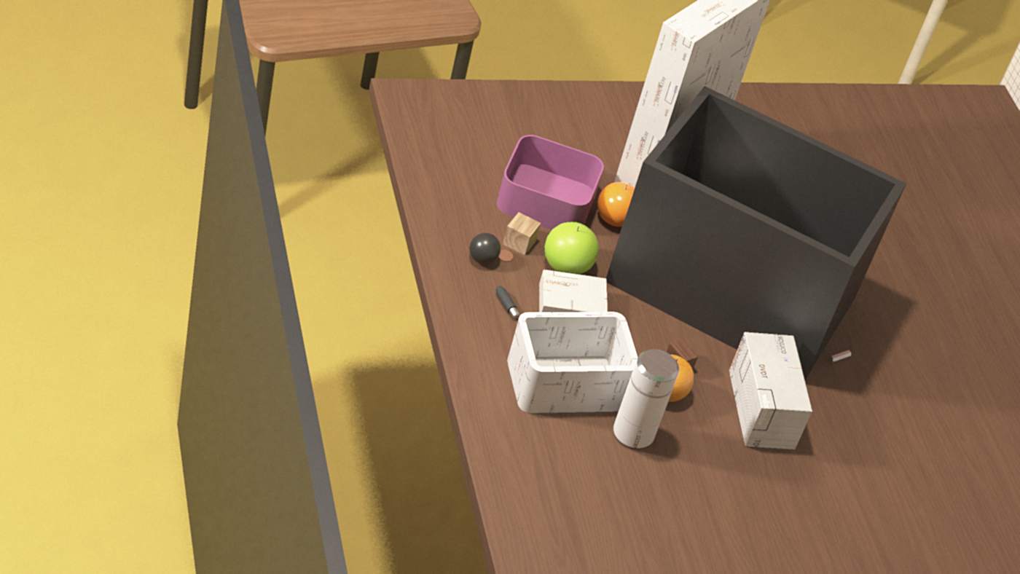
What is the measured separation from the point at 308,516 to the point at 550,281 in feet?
1.89

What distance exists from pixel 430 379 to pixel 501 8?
45.65 inches

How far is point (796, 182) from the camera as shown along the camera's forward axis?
2612 millimetres

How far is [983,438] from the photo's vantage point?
100.34 inches

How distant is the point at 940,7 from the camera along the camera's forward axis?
423.1 cm

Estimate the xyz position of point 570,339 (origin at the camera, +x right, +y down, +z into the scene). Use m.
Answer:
(0.077, 0.067, 2.481)

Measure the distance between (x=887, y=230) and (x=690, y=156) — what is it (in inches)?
13.64

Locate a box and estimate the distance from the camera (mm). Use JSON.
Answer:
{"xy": [769, 391], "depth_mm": 2427}

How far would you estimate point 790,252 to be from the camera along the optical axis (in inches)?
96.07

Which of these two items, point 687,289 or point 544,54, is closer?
point 687,289

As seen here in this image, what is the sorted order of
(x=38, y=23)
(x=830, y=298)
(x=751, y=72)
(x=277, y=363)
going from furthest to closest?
1. (x=751, y=72)
2. (x=38, y=23)
3. (x=830, y=298)
4. (x=277, y=363)

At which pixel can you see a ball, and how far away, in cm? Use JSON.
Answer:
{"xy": [485, 248], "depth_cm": 257.1}

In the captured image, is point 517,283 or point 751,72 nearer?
point 517,283

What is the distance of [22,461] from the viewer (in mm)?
3203

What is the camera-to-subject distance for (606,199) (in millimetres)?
2673

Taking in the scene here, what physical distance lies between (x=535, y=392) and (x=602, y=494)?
0.15 meters

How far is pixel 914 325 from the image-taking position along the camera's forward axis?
268.0 cm

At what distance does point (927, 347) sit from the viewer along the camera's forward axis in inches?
104.47

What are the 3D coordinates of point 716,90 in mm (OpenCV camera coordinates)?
(288, -274, 2691)
